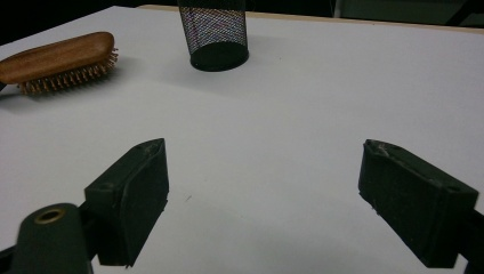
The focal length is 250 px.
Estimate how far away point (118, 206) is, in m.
0.061
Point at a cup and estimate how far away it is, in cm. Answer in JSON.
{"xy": [212, 17], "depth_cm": 27.9}
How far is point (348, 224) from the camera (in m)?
0.157
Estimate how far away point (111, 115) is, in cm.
26.9
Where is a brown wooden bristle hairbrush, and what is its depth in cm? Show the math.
Pixel: (59, 65)
Opposite edges: (53, 44), (64, 87)
Apparent span = sqrt((64 - 53)^2 + (87 - 44)^2) = 44 px
Actual span: about 5.4 cm
Depth = focal length * actual span / apparent span = 250 * 5.4 / 44 = 30.7 cm
